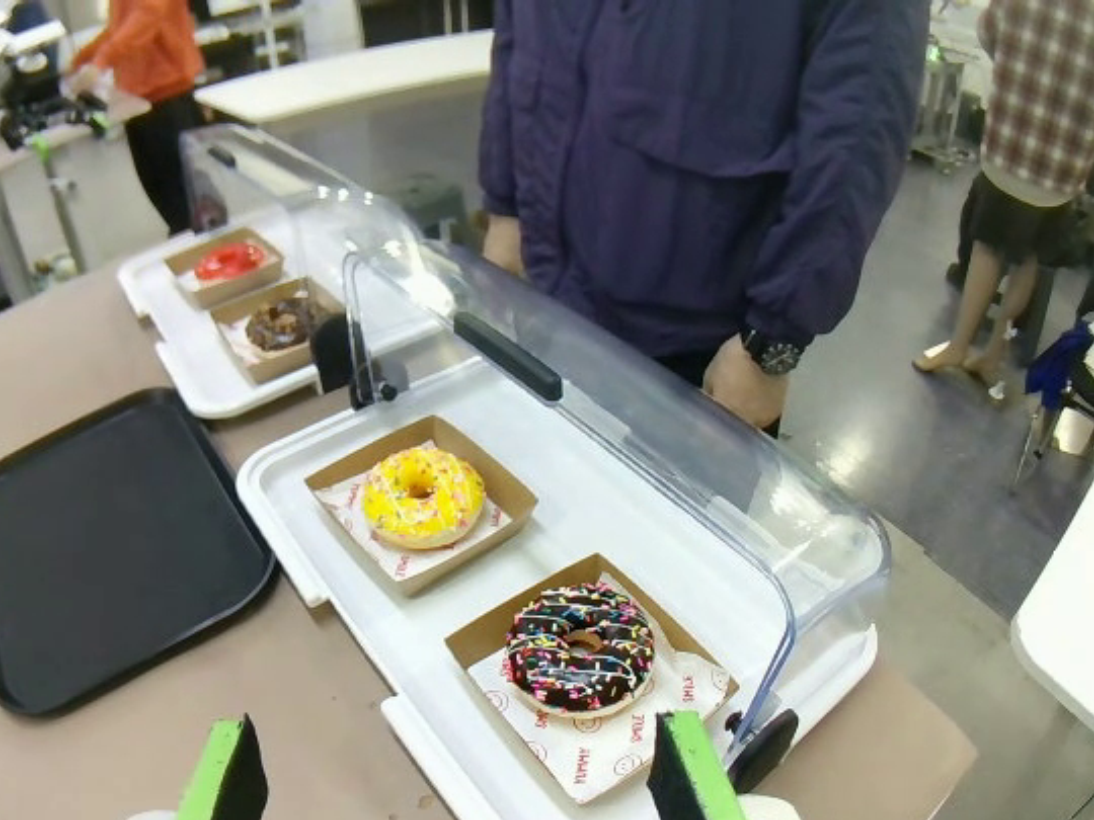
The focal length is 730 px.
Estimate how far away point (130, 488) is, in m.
0.620
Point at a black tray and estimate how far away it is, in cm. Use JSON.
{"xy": [112, 541], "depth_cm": 57.2}
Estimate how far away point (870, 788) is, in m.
0.405
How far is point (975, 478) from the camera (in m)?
1.780
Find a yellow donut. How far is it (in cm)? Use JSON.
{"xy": [424, 495], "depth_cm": 56.7}
